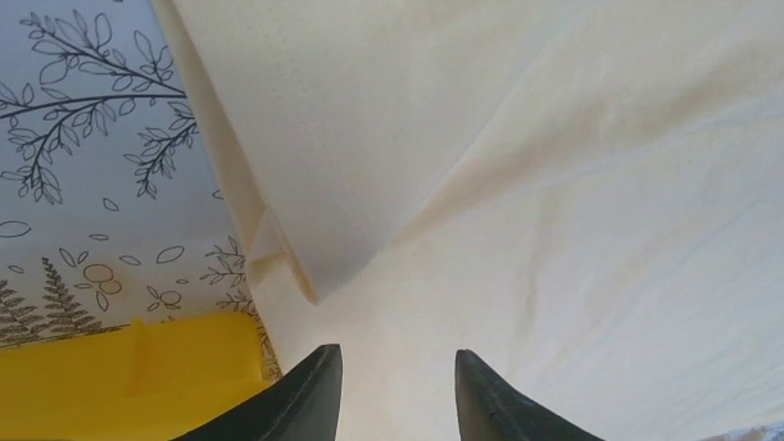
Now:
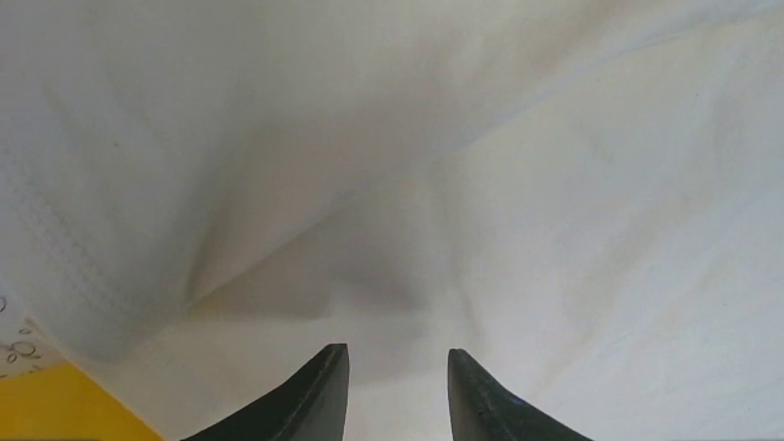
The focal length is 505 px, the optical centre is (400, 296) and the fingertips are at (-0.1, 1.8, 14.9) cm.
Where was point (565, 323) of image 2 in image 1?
[584, 314]
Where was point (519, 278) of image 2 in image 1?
[569, 276]
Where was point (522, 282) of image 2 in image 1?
[570, 279]
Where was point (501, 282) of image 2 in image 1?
[558, 278]
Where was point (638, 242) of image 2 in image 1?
[645, 256]
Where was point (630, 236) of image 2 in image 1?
[642, 251]
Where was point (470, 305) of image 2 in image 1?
[534, 293]
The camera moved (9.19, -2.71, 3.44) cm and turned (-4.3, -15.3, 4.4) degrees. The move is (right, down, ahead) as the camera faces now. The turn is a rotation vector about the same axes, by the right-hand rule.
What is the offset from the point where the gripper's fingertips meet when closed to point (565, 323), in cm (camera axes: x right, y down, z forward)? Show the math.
In image 1: (584, 314)
Lens distortion: small
Corrected for the turn = (584, 314) rotated by (4.3, 15.3, -4.4) degrees = (758, 254)
Shift in x = 758 - 565 = 193 px
Pixels from centre = 758 - 400 = 358 px
Depth = (focal length · move right - pixels from centre · move ahead) / shift = (505 · 9.19 - 358 · 3.44) / 193 = (4640.95 - 1231.52) / 193 = 3409.43 / 193 = 17.7 cm
Right of the camera = (x - centre x) · depth / focal length = (565 - 400) · 17.7 / 505 = 5.8 cm
Down from the camera = (y - centre y) · depth / focal length = (323 - 296) · 17.7 / 505 = 0.9 cm
From the fingertips = (right, down, depth) - fingertips = (5.8, 0.9, 17.7) - (-0.1, 1.8, 14.9) = (5.9, -0.9, 2.8) cm
Is that point where the fingertips would close? no
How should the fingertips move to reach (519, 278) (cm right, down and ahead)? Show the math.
In image 1: (569, 276)
Lens distortion: small
Corrected for the turn = (569, 276) rotated by (4.3, 15.3, -4.4) degrees = (736, 212)
Shift in x = 736 - 519 = 217 px
Pixels from centre = 736 - 400 = 336 px
Depth = (focal length · move right - pixels from centre · move ahead) / shift = (505 · 9.19 - 336 · 3.44) / 217 = (4640.95 - 1155.84) / 217 = 3485.11 / 217 = 16.1 cm
Right of the camera = (x - centre x) · depth / focal length = (519 - 400) · 16.1 / 505 = 3.8 cm
Down from the camera = (y - centre y) · depth / focal length = (278 - 296) · 16.1 / 505 = -0.6 cm
From the fingertips = (right, down, depth) - fingertips = (3.8, -0.6, 16.1) - (-0.1, 1.8, 14.9) = (3.9, -2.4, 1.2) cm
Is that point where the fingertips would close? no
